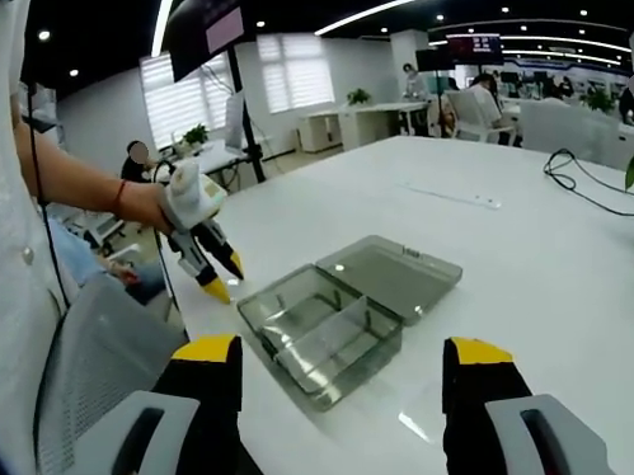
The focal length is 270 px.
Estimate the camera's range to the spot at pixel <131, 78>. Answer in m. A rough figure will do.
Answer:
It's 3.44 m away.
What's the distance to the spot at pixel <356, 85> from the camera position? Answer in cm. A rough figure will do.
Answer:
Around 558 cm.
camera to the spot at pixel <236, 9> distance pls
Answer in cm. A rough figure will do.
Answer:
60 cm.
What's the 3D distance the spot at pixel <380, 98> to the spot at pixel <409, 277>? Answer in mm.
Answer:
It comes to 6769 mm.
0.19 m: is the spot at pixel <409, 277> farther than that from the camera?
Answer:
yep
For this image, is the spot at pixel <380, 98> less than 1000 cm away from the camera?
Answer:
yep
